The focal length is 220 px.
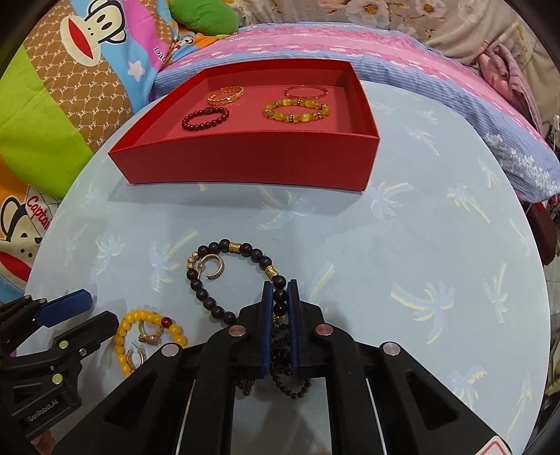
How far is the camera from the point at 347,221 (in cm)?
14.9

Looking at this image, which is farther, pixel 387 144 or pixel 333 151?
pixel 387 144

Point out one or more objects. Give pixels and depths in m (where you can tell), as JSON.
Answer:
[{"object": "red tray", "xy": [245, 165], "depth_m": 0.155}, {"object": "small gold hoop", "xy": [211, 266]}, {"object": "round blue table", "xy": [420, 245], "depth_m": 0.133}, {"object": "black bracelet", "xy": [224, 247]}, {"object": "dark bead strand", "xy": [280, 354]}]

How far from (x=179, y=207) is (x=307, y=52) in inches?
16.15

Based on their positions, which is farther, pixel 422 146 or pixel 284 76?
pixel 284 76

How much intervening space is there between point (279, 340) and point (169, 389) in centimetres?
7.2

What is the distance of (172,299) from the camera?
130 millimetres

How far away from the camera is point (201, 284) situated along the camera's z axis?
0.132m

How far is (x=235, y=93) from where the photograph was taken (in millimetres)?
289

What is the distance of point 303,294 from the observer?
0.126 m

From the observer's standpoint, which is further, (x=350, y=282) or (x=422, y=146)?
(x=422, y=146)

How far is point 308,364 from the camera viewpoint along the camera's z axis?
0.218 ft

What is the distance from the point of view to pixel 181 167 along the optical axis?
16.5cm

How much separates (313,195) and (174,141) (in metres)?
0.116

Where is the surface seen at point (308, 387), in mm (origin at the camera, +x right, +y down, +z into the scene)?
(15, 83, 97)

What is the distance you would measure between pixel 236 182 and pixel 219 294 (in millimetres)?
95

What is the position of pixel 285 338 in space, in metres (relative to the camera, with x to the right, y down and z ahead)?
(0.003, 0.058, 0.112)

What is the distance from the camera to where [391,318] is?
11.2cm
